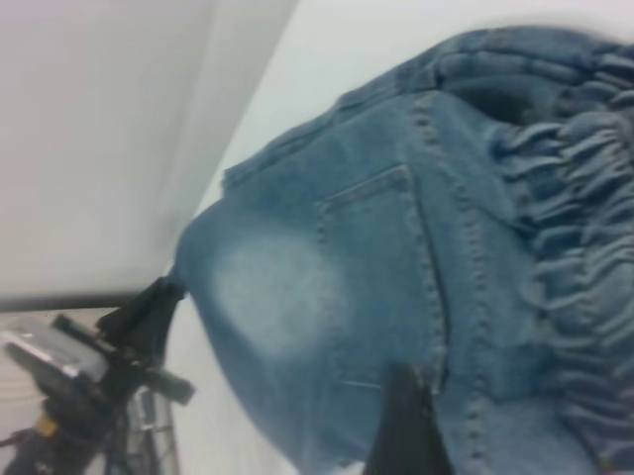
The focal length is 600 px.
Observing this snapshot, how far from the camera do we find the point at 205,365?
74.9 centimetres

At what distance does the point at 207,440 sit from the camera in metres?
0.76

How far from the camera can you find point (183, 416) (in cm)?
87.4

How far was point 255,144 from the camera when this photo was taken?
21.75 inches

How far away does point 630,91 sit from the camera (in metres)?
0.20

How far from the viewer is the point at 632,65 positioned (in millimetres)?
199

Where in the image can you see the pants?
[376,287]

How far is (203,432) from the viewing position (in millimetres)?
775
